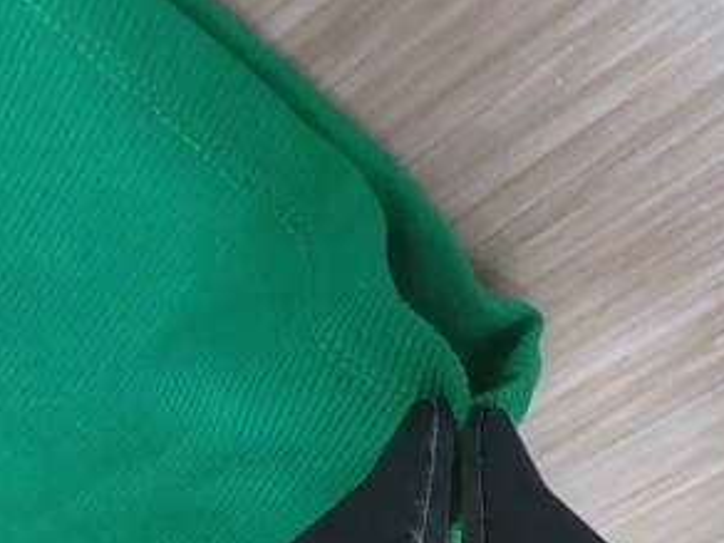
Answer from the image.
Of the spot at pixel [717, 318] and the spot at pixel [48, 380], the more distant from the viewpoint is the spot at pixel [48, 380].
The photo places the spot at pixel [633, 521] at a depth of 18.1 cm.
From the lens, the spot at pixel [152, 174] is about 17.2 cm away.
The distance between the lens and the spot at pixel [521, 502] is 9.9 cm.
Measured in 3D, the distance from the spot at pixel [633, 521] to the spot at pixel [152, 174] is 10.9 cm.
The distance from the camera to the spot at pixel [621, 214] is 16.0 cm.
